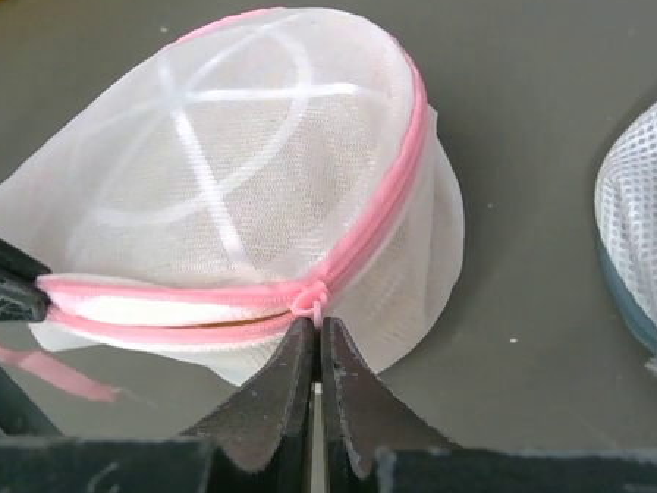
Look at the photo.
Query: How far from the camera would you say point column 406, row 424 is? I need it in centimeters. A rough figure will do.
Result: Point column 406, row 424 sits about 8 cm away.
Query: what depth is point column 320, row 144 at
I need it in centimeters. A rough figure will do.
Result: It's 17 cm away.
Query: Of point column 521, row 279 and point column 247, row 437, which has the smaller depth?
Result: point column 247, row 437
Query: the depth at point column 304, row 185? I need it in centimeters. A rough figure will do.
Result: Roughly 16 cm.
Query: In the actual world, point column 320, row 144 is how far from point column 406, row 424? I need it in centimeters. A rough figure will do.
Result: About 11 cm.
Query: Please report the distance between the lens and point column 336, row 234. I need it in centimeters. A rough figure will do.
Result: Looks like 15 cm.
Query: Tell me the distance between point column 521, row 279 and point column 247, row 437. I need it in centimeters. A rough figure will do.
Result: They're about 22 cm apart.
